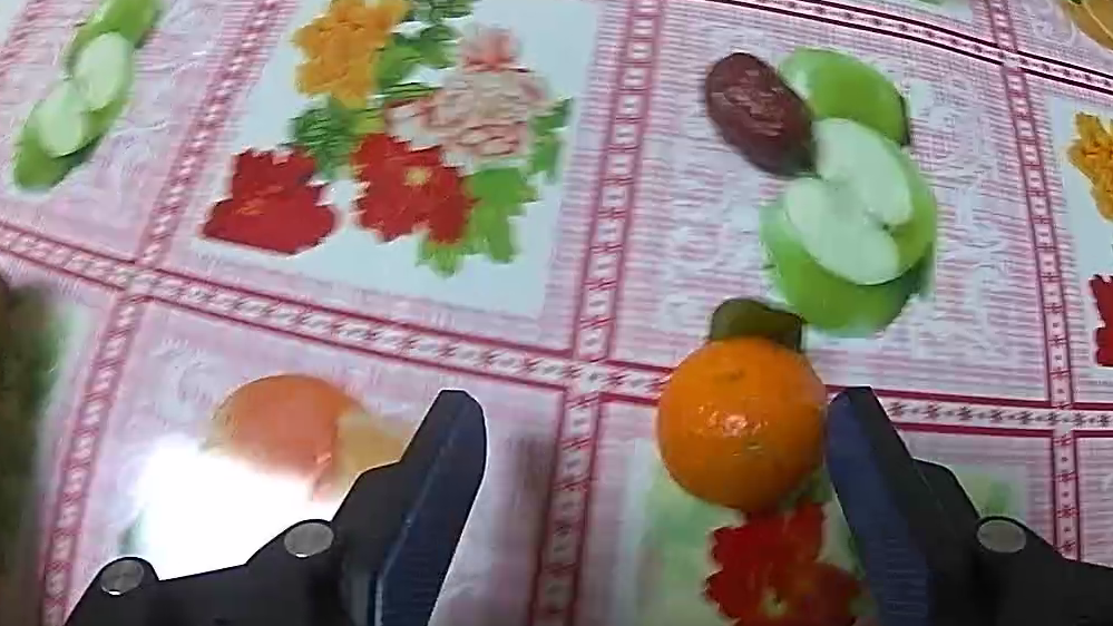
<question>Measure the dark red date for me, longest side. Measure in centimeters. Number only.</question>
<answer>3.8</answer>
<question>Determine the physical width of the dark red date. Measure in centimeters. Number only.</question>
<answer>2.2</answer>
<question>Which is closest to the camera between the fruit-print tablecloth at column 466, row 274 and the mandarin orange?</question>
<answer>mandarin orange</answer>
<question>Not the pixel distance, the real one: how far is the mandarin orange at column 744, row 424 from the dark red date at column 758, row 109, in centimeters? Number only.</question>
<answer>8.0</answer>
<question>What's the depth of the dark red date in this frame, in centimeters? Number only.</question>
<answer>16.6</answer>
